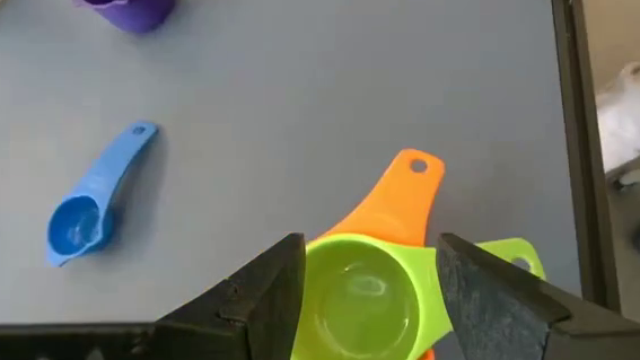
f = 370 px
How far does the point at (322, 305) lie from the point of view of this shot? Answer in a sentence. The point at (322, 305) is at a depth of 214 millimeters.
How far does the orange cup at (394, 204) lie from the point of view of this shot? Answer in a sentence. The orange cup at (394, 204) is at a depth of 192 millimeters.
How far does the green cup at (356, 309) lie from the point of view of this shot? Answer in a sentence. The green cup at (356, 309) is at a depth of 212 millimeters.
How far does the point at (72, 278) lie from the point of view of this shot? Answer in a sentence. The point at (72, 278) is at a depth of 303 millimeters.
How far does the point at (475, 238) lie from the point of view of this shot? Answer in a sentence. The point at (475, 238) is at a depth of 221 millimeters.
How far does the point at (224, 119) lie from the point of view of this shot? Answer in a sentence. The point at (224, 119) is at a depth of 306 millimeters.
